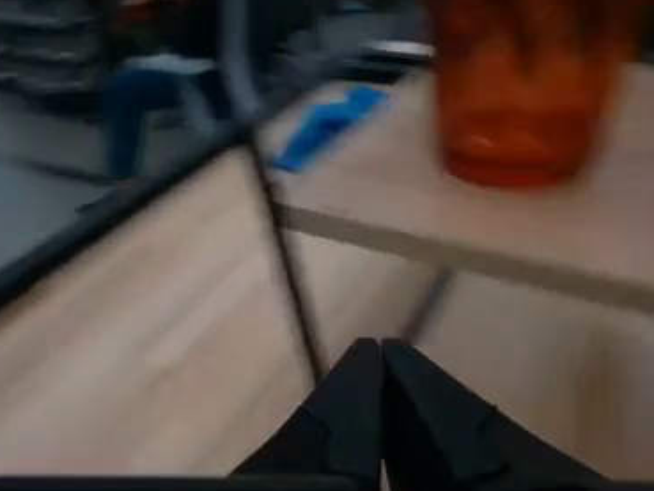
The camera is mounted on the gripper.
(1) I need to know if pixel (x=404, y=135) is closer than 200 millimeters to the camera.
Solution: No.
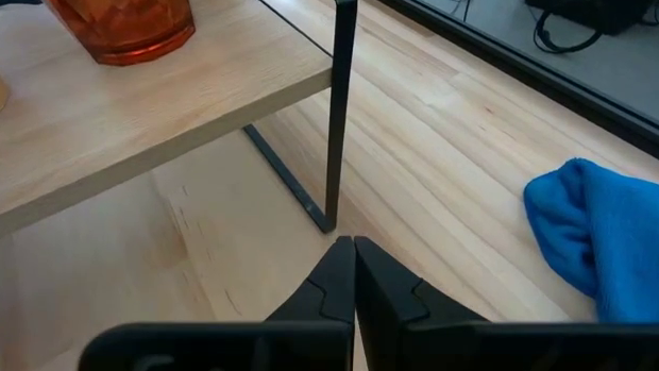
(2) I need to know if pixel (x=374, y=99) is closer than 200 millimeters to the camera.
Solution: No.
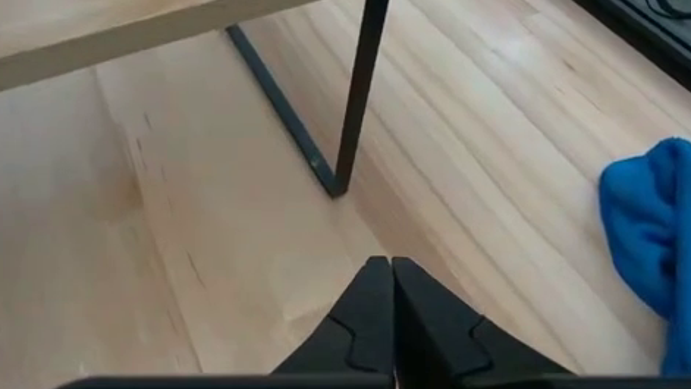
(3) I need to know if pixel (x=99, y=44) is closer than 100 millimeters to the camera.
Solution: No.
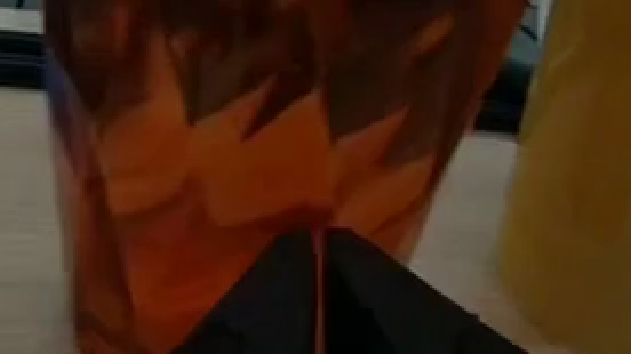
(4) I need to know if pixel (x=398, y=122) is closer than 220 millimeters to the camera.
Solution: Yes.
